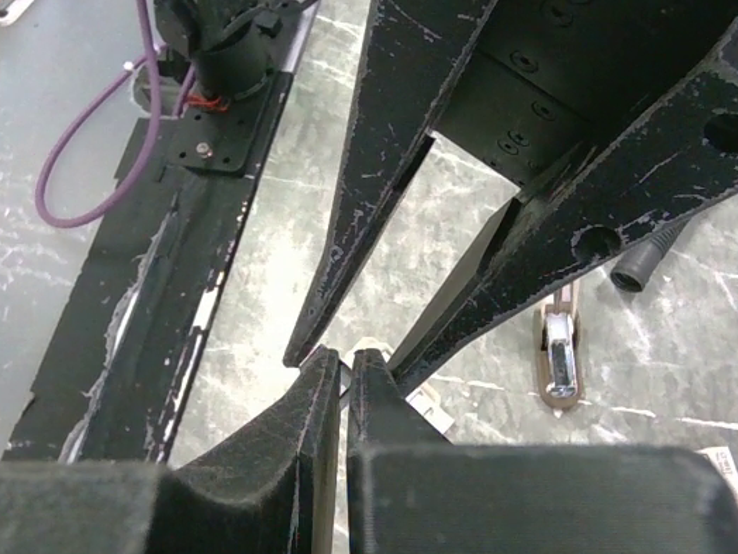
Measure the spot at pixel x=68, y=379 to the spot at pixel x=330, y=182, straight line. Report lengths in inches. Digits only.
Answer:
9.9
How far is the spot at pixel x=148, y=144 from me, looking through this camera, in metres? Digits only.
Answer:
0.465
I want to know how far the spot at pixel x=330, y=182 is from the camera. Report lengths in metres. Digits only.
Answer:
0.505
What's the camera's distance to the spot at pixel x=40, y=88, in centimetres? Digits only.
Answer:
58.5
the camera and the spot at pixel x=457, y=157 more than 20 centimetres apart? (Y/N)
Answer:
Y
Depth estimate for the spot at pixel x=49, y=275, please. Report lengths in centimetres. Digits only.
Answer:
49.2
